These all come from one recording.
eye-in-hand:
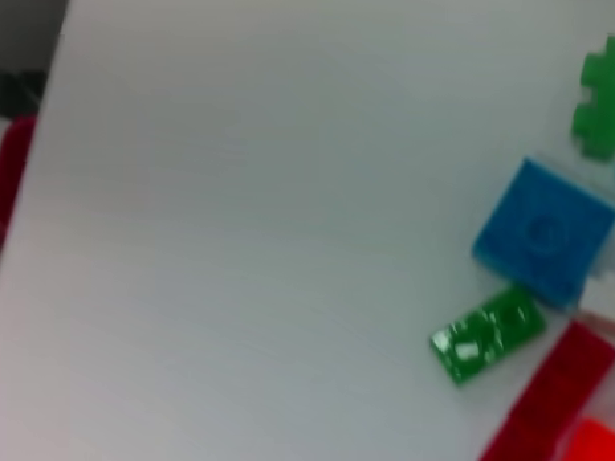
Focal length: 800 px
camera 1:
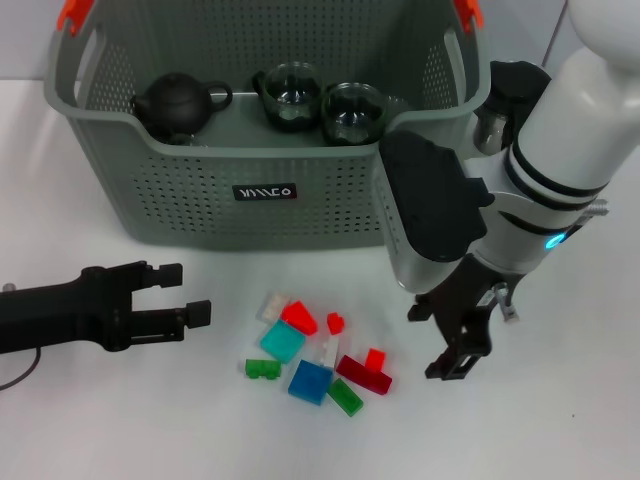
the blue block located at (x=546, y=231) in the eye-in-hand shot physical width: 32 millimeters
